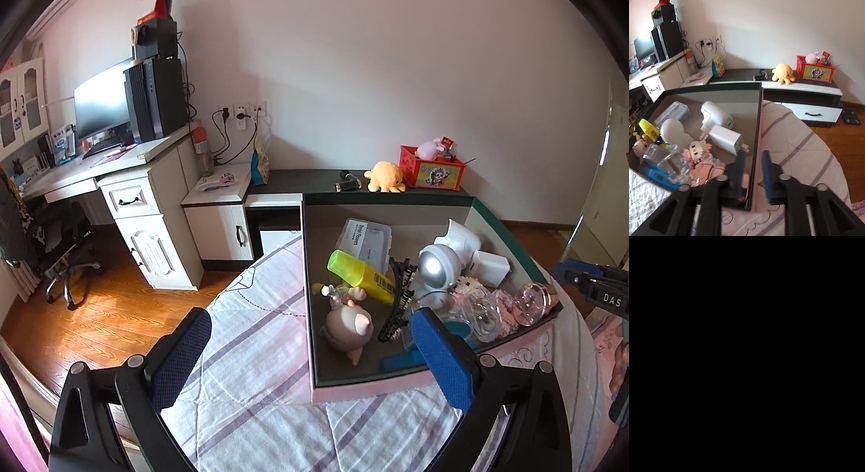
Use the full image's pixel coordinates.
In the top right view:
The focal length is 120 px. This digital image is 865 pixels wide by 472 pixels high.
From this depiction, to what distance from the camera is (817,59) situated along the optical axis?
0.86 metres

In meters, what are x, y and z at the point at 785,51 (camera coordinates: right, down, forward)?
(0.365, -0.639, 1.030)

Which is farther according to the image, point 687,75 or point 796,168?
point 687,75

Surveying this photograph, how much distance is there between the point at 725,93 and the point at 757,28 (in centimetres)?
100.1

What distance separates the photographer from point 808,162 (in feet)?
0.57

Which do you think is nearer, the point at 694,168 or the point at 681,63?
the point at 694,168

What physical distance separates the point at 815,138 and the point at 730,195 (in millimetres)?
199

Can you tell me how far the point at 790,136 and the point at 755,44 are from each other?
1101 millimetres

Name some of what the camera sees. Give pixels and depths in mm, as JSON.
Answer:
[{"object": "low cabinet", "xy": [803, 90], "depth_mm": 877}, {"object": "yellow plush octopus", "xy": [783, 74], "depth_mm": 907}, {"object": "white charger", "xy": [727, 139], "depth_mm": 180}, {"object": "red box", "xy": [815, 72], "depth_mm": 904}]

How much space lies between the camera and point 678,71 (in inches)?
39.44

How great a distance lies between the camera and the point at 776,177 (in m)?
0.07

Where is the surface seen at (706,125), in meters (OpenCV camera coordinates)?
(-0.071, 0.012, 0.210)

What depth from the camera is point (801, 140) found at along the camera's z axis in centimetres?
20.6

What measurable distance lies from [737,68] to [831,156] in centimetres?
124.6

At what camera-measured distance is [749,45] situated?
1.05 m

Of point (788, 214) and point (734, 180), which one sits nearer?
point (788, 214)

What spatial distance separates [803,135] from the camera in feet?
0.70

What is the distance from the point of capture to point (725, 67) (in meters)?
1.25
